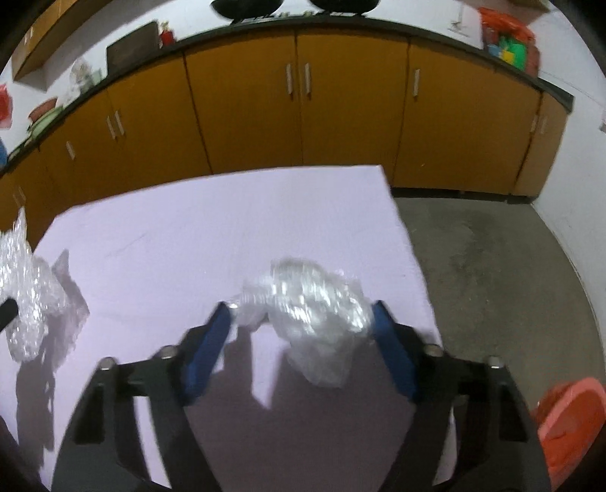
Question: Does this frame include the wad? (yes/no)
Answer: Yes

